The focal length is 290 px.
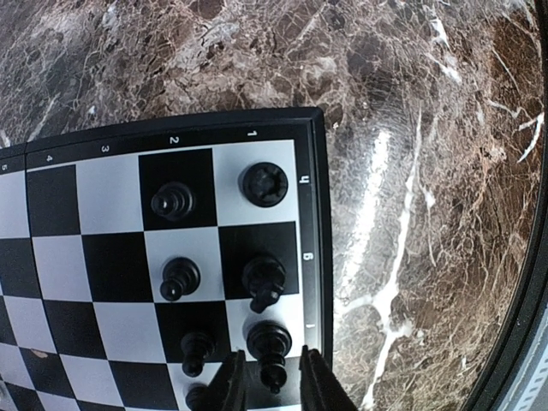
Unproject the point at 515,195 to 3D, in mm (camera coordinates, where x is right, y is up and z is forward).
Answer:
(163, 7, 145)

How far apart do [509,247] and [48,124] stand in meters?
0.29

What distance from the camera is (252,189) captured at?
0.364ft

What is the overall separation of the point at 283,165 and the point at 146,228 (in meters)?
0.06

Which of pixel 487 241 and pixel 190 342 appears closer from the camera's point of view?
pixel 190 342

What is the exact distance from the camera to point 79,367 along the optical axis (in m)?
0.12

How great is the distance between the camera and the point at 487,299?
14.8 centimetres

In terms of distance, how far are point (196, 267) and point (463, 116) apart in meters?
0.16

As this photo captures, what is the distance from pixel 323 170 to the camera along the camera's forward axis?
0.12 m

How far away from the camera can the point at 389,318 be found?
14.3cm

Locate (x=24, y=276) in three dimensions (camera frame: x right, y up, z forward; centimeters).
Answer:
(-12.3, -3.6, 11.1)

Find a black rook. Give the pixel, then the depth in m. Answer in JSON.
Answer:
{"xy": [264, 184], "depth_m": 0.110}

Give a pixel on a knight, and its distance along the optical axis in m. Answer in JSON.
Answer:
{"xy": [264, 282], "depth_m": 0.103}

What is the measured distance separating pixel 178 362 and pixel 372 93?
0.525ft

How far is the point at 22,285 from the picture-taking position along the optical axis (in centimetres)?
11.1

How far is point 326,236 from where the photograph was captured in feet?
0.40

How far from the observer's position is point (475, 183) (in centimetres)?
14.2

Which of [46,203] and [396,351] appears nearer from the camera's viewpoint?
[46,203]
